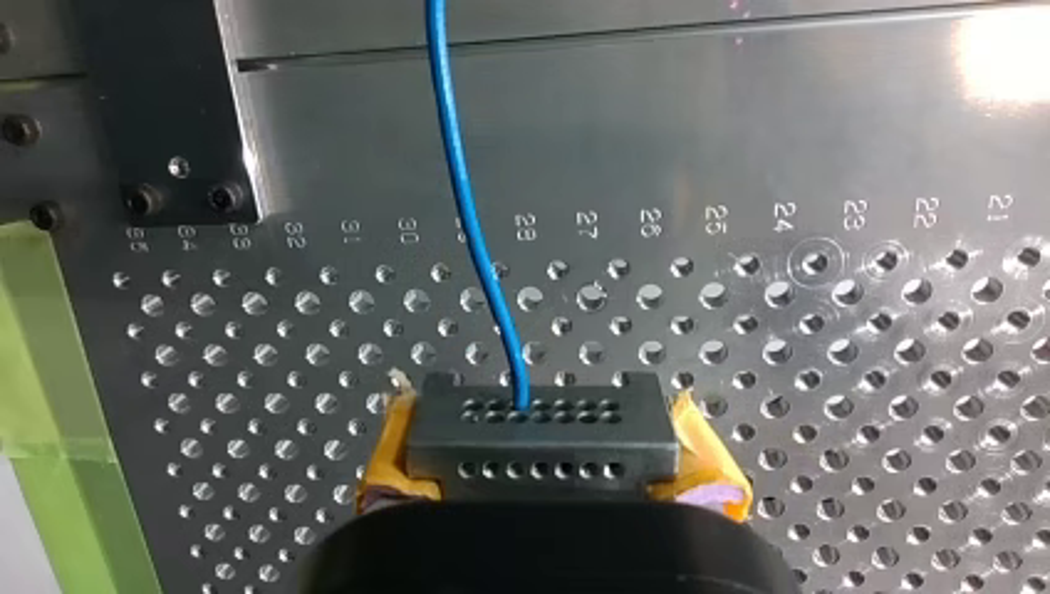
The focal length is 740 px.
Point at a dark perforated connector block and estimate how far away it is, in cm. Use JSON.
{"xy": [588, 446], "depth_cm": 10.9}
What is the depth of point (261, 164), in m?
0.247
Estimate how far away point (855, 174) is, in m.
0.220
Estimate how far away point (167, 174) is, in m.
0.249
